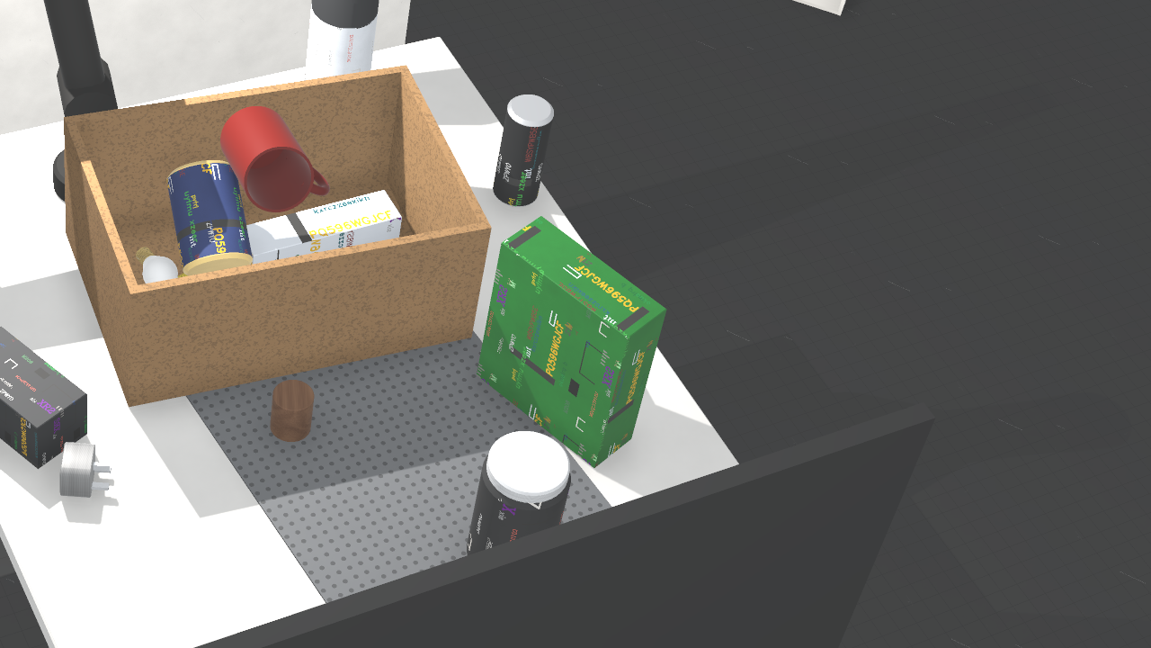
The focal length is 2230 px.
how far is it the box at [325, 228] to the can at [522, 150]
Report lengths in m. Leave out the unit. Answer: 0.24
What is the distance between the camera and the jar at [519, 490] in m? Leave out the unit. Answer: 2.11
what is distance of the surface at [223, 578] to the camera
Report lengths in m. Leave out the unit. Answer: 2.17
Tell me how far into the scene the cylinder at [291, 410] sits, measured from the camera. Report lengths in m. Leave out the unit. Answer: 2.26
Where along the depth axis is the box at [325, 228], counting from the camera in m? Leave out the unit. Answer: 2.45
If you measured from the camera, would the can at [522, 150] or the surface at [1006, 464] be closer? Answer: can at [522, 150]
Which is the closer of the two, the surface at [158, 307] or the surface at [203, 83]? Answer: surface at [158, 307]
